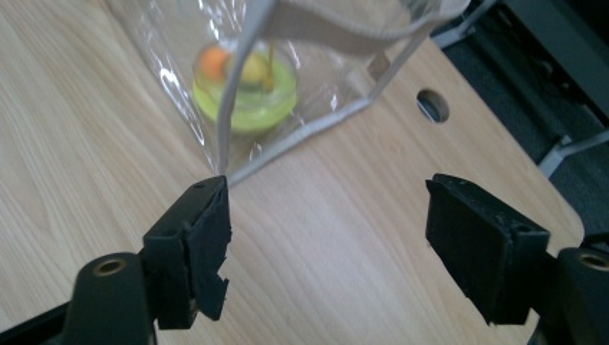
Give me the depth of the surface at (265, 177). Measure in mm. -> 285 mm
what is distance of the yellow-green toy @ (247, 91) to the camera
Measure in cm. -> 24.3 cm
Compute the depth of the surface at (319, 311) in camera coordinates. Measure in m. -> 0.261 m
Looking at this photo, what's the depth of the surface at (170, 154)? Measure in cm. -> 26.2 cm
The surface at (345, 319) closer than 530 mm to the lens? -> Yes
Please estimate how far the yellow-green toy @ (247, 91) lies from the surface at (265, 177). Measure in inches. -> 3.2 in
